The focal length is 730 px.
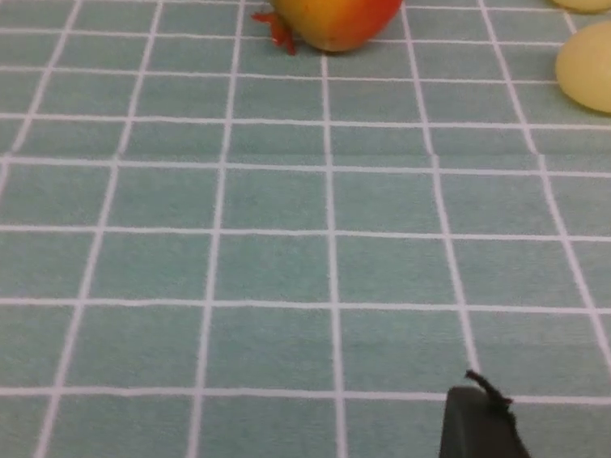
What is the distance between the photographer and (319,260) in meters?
0.293

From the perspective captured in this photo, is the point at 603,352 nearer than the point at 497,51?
Yes

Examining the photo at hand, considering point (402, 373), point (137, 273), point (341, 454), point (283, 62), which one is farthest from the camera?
point (283, 62)

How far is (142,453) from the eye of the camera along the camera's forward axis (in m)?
0.229

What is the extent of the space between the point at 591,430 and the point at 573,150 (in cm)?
15.3

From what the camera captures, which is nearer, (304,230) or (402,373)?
(402,373)

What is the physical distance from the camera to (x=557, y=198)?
32.6 centimetres

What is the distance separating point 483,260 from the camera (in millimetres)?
297

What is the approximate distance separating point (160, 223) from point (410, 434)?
0.135 meters

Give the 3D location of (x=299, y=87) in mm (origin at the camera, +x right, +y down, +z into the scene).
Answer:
(-3, -73, 382)

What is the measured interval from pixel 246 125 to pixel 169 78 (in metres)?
0.057

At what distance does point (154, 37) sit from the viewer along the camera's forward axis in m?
0.413

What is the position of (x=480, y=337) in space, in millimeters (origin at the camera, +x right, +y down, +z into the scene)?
(64, 40, 268)

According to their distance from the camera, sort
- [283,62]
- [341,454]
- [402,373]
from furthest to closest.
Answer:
1. [283,62]
2. [402,373]
3. [341,454]

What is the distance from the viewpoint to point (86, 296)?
274 mm

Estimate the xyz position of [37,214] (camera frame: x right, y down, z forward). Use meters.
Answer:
(-0.113, -0.006, 0.306)

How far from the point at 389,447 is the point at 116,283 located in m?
0.121

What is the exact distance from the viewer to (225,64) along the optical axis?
395 mm

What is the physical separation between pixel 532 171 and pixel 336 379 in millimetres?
149

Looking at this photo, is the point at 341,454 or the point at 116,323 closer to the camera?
the point at 341,454

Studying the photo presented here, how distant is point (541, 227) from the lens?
312 millimetres

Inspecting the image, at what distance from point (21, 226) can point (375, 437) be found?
0.555 ft

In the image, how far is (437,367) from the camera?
258 mm
